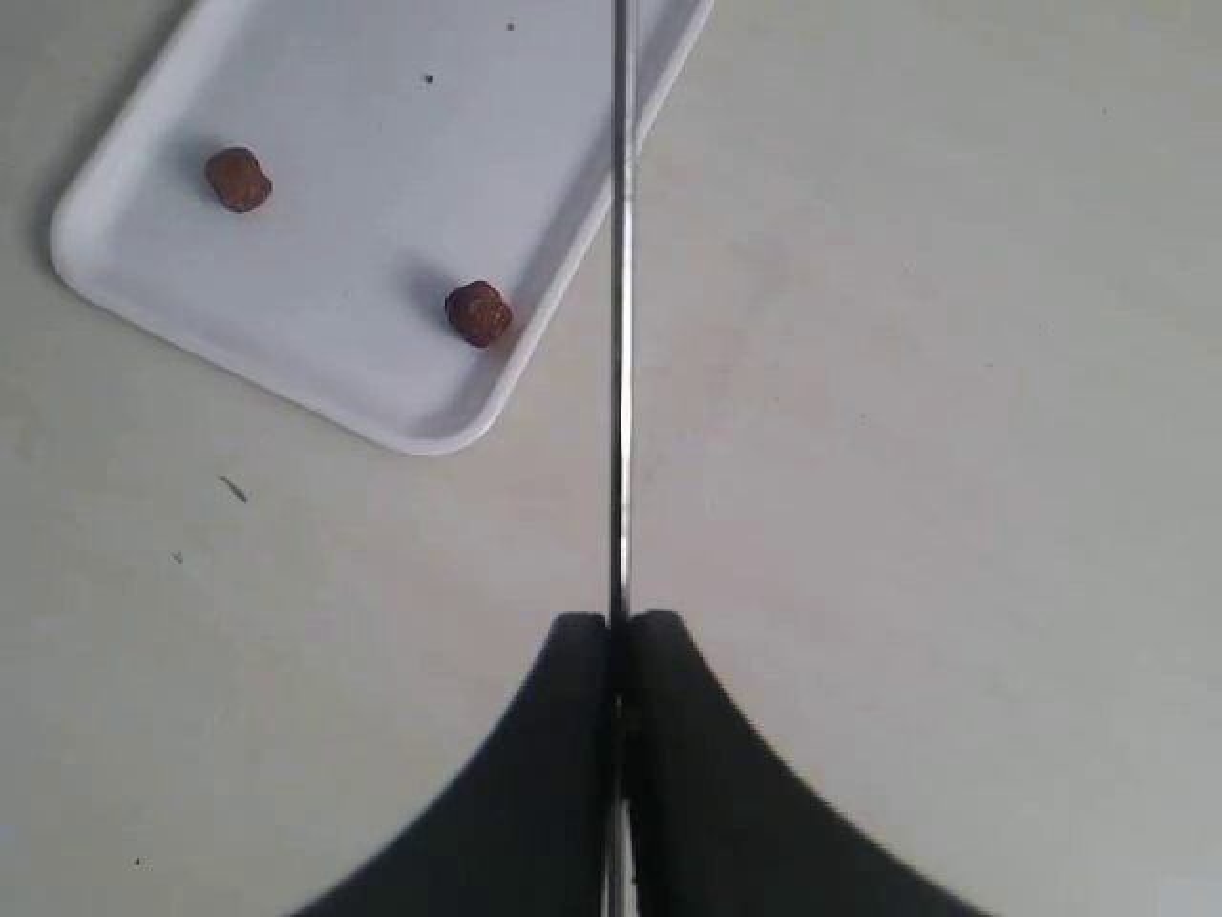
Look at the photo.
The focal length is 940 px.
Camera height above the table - 37.1 centimeters
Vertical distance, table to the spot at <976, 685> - 0.0 centimeters
